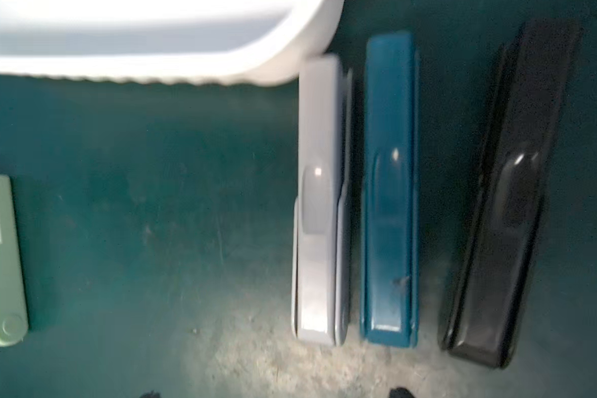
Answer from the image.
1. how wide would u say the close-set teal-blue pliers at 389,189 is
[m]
0.024 m
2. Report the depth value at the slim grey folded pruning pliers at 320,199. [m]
0.179 m
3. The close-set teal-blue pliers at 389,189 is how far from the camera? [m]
0.158 m
